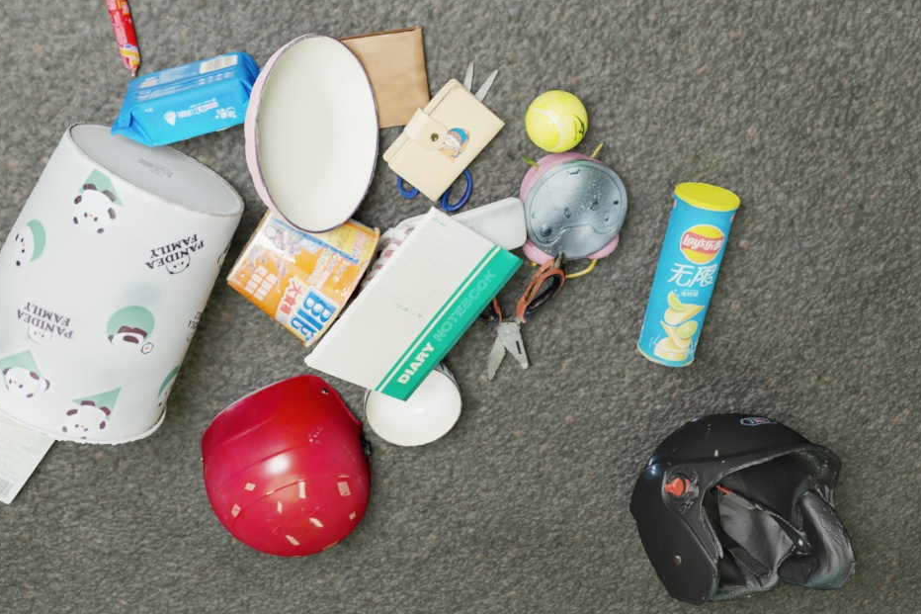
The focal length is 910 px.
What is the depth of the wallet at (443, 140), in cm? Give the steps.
Edges: (477, 96), (402, 179)
Actual size across the view ≈ 11.9 cm
Size in the image = sqrt((477 - 402)^2 + (179 - 96)^2) = 112 px
Distance from the camera = focal length * actual size / size in the image = 910 * 11.9 / 112 = 96.7 cm
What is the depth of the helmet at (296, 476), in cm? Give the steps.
Edges: (288, 377), (288, 556)
Actual size across the view ≈ 21.6 cm
Size in the image = 556 - 377 = 179 px
Distance from the camera = focal length * actual size / size in the image = 910 * 21.6 / 179 = 109.8 cm
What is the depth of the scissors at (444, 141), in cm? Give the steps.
Edges: (498, 69), (398, 188)
Actual size across the view ≈ 17.0 cm
Size in the image = sqrt((498 - 398)^2 + (188 - 69)^2) = 155 px
Distance from the camera = focal length * actual size / size in the image = 910 * 17.0 / 155 = 99.8 cm
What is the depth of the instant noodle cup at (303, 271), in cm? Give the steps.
Edges: (378, 229), (304, 346)
Actual size across the view ≈ 14.7 cm
Size in the image = sqrt((378 - 304)^2 + (346 - 229)^2) = 138 px
Distance from the camera = focal length * actual size / size in the image = 910 * 14.7 / 138 = 96.9 cm
